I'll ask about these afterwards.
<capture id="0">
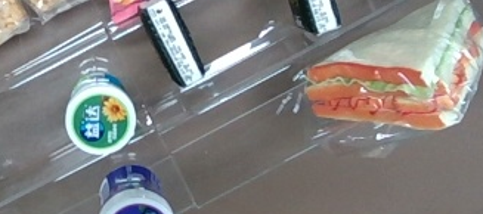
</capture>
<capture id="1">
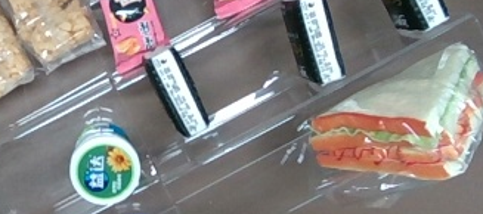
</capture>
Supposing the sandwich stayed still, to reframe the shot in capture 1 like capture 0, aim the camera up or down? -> down
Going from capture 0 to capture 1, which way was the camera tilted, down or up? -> up
